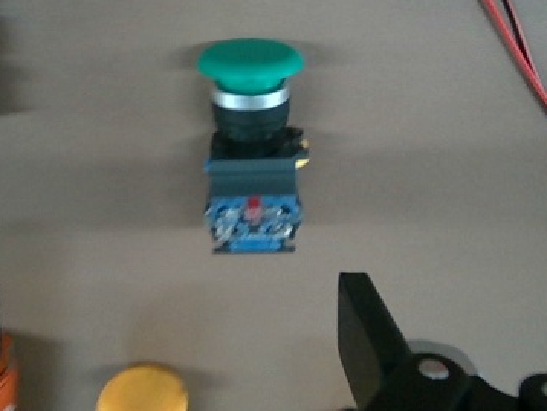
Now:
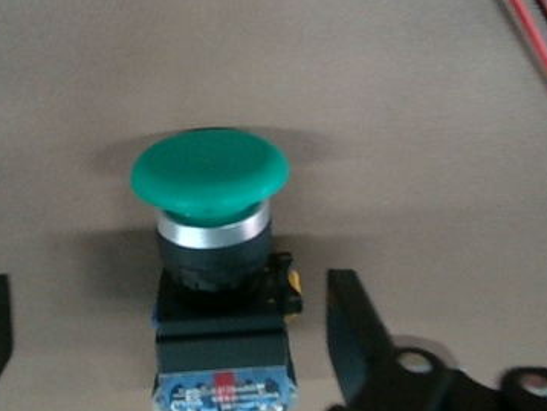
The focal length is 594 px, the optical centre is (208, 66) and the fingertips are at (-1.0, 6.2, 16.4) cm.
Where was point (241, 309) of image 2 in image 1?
[267, 155]
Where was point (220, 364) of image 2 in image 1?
[252, 192]
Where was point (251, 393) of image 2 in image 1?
[271, 214]
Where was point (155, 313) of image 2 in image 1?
[208, 160]
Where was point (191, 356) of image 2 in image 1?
[233, 186]
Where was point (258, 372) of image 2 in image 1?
[278, 198]
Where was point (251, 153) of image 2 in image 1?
[278, 50]
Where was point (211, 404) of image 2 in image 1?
[244, 220]
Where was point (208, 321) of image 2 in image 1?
[244, 162]
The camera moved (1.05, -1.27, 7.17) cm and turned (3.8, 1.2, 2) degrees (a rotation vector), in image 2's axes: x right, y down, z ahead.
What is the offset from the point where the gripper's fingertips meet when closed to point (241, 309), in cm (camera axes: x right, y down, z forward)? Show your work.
Same point in image 1: (267, 155)
Lens distortion: small
With the camera's turn undone = (267, 155) rotated by (-3.8, -1.2, -2) degrees = (259, 194)
Disparity in y = 194 - 309 = -115 px
Pixels from centre = 194 - 66 = 128 px
Depth = (focal length * move down - pixels from centre * move ahead) / disparity = (594 * (-1.27) - 128 * 7.17) / (-115) = (-754.38 - 917.76) / (-115) = -1672.14 / (-115) = 14.5 cm
Right of the camera = (x - centre x) * depth / focal length = (241 - 208) * 14.5 / 594 = 0.8 cm
Down from the camera = (y - centre y) * depth / focal length = (309 - 66) * 14.5 / 594 = 5.9 cm
Offset = (right, down, depth) - fingertips = (0.8, 5.9, 14.5) - (-1.0, 6.2, 16.4) = (1.8, -0.3, -1.9) cm
Between the fingers? yes
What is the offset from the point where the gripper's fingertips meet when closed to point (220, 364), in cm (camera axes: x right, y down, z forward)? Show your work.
Same point in image 1: (252, 192)
Lens distortion: small
With the camera's turn undone = (252, 192) rotated by (-3.8, -1.2, -2) degrees = (245, 232)
Disparity in y = 232 - 364 = -132 px
Pixels from centre = 232 - 66 = 166 px
Depth = (focal length * move down - pixels from centre * move ahead) / disparity = (594 * (-1.27) - 166 * 7.17) / (-132) = (-754.38 - 1190.22) / (-132) = -1944.6 / (-132) = 14.7 cm
Right of the camera = (x - centre x) * depth / focal length = (220 - 208) * 14.7 / 594 = 0.3 cm
Down from the camera = (y - centre y) * depth / focal length = (364 - 66) * 14.7 / 594 = 7.4 cm
Offset = (right, down, depth) - fingertips = (0.3, 7.4, 14.7) - (-1.0, 6.2, 16.4) = (1.3, 1.2, -1.7) cm
Between the fingers? maybe
